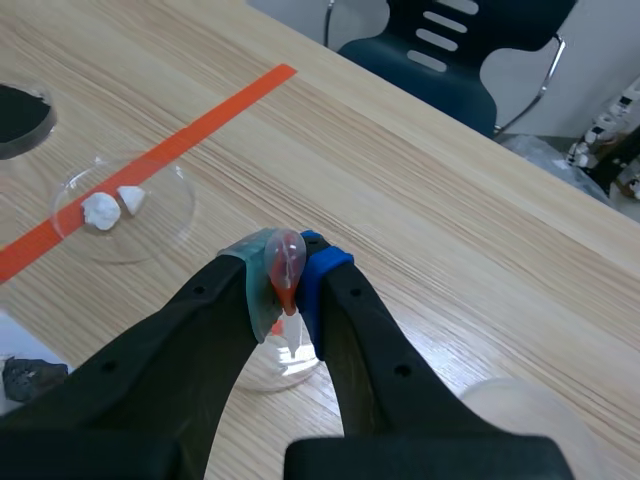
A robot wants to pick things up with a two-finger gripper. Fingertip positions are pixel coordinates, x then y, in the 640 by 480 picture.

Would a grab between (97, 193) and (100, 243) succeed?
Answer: Yes

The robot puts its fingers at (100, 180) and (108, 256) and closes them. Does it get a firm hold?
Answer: Yes

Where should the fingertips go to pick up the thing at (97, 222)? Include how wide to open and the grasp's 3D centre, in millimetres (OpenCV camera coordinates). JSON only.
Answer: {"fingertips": [[90, 187], [116, 247]], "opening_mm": 55, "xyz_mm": [-152, -15, 265]}

